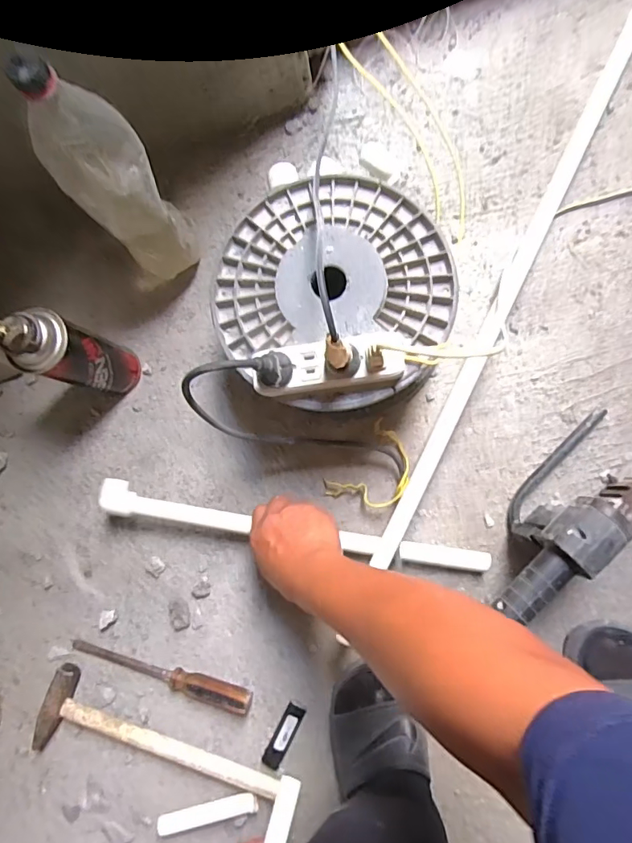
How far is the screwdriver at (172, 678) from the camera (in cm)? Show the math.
Edge pixels: (72, 645), (251, 705)
True size across the line of sight ≈ 22.9 cm
Apparent size = √((251 − 72)² + (705 − 645)²) = 189 px
Focal length ≈ 490 px
Distance from the camera = focal length × true size / apparent size = 490 × 22.9 / 189 = 59.4 cm
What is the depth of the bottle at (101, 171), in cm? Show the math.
Edge pixels: (14, 55), (187, 271)
True size across the line of sight ≈ 29.2 cm
Apparent size = √((187 − 14)² + (271 − 55)²) = 277 px
Distance from the camera = focal length × true size / apparent size = 490 × 29.2 / 277 = 51.7 cm
